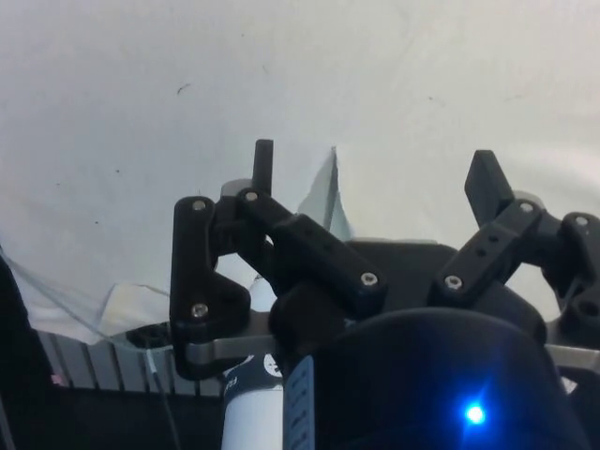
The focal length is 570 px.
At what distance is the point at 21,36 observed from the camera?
494 mm

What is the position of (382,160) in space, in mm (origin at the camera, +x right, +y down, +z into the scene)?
(81, -75, 574)

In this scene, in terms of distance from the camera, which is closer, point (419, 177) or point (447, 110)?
point (447, 110)

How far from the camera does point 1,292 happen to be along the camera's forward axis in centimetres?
75.0

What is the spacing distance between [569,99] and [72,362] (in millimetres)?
762

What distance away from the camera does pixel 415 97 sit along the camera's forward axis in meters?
0.523

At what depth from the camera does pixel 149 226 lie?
654 mm

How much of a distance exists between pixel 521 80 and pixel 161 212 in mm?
390

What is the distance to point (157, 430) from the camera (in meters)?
0.963

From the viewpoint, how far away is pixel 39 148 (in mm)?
581

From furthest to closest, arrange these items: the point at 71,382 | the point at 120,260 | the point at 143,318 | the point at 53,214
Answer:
the point at 71,382
the point at 143,318
the point at 120,260
the point at 53,214

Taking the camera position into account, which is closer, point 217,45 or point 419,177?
point 217,45

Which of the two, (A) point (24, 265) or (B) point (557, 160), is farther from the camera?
(A) point (24, 265)

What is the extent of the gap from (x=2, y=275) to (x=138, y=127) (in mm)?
318

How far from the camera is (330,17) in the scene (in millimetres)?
472

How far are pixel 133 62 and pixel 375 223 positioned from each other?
29.3 cm

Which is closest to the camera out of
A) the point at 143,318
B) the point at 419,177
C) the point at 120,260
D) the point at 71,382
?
the point at 419,177

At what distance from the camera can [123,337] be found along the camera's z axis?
0.804m

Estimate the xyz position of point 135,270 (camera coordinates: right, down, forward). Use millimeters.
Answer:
(-207, 44, 711)

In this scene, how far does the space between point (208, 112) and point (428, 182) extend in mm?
234

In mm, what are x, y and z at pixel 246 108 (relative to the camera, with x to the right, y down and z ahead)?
(-52, -120, 537)

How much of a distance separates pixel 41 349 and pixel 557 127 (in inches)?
29.64

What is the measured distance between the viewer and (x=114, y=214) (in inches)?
25.31
